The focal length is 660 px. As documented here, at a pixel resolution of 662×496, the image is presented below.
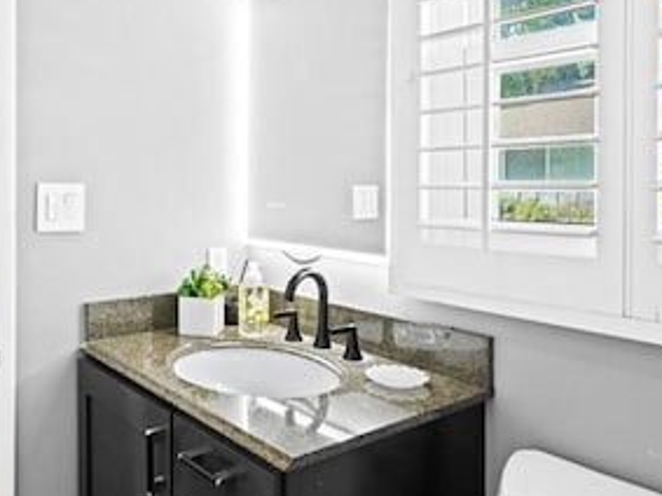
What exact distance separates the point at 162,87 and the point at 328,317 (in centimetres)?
80

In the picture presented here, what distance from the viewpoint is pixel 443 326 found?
5.38 feet

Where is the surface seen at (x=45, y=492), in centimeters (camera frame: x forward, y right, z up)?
(167, -75, -63)

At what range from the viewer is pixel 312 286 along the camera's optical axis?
1.95 metres

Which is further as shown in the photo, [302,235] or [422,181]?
[302,235]

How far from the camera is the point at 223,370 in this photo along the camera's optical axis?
1.74 meters

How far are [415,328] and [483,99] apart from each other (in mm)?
582

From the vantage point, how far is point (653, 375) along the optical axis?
1.32 metres

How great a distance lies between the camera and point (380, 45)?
175cm

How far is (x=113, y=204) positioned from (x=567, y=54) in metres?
1.14

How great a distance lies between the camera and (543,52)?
1.30m

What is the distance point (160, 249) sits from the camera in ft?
6.17

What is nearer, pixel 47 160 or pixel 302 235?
pixel 47 160

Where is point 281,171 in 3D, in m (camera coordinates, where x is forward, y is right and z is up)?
(2.01, -0.16, 0.24)

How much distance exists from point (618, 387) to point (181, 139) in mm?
1234

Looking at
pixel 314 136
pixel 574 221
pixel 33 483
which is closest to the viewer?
pixel 574 221

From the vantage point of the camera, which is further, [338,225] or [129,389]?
[338,225]

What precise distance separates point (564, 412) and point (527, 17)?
76 centimetres

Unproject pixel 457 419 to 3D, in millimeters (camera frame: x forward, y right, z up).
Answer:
(1493, 239, -346)

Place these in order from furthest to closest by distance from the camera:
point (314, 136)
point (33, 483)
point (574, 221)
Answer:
point (314, 136) > point (33, 483) > point (574, 221)

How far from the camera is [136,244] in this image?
1.81 meters

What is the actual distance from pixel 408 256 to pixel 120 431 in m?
0.79

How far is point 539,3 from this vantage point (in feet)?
4.53
